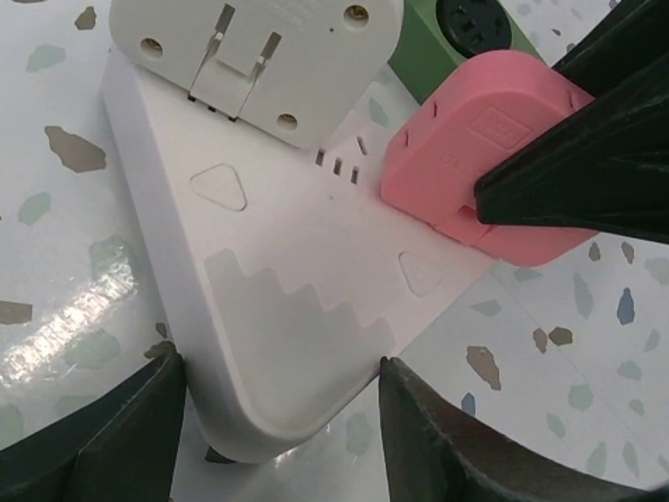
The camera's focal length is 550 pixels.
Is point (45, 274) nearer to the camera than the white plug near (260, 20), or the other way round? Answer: the white plug near (260, 20)
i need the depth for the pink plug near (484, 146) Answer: 147 millimetres
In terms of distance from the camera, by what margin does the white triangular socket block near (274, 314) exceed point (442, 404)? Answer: 33 millimetres
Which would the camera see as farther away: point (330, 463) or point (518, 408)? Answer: point (518, 408)
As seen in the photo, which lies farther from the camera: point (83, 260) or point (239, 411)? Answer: point (83, 260)
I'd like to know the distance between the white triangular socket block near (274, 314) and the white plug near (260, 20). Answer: 71 millimetres
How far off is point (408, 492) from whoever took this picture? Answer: 102 millimetres
